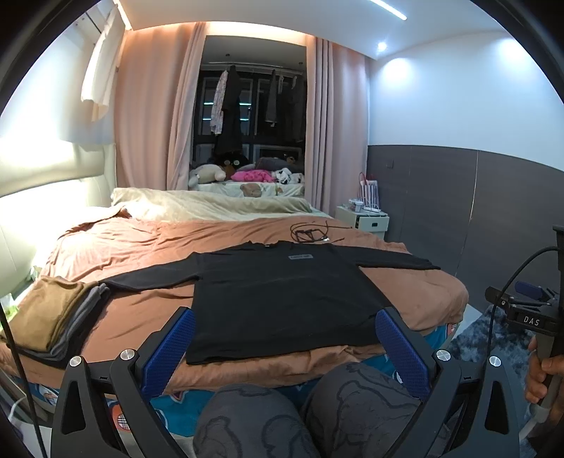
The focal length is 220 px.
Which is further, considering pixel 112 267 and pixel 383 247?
pixel 383 247

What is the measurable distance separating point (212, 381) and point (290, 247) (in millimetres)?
728

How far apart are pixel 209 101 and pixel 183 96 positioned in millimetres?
1227

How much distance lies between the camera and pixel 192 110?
1.414 metres

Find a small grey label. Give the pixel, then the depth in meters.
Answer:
[300, 256], 0.892 meters

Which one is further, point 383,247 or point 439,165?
point 439,165

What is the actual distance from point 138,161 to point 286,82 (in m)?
1.943

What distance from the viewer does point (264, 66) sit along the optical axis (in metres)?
2.009

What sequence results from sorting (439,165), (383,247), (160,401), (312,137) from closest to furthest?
(160,401)
(383,247)
(439,165)
(312,137)

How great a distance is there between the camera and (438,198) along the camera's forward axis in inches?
53.72

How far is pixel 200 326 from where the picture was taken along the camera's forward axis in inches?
17.11

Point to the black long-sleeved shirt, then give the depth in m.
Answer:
(282,296), 0.588 m

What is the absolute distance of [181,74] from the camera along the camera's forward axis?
47.05 inches

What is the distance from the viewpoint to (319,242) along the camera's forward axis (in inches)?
42.61

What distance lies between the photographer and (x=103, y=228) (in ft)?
2.684

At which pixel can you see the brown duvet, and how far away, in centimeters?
[141,310], 47.3 centimeters

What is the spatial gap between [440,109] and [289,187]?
5.360ft

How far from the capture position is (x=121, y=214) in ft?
3.331

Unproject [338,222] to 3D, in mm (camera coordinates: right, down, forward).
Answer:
(341, -135, 1305)

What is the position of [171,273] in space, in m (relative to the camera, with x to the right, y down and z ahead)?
(-0.393, 0.101, 0.684)
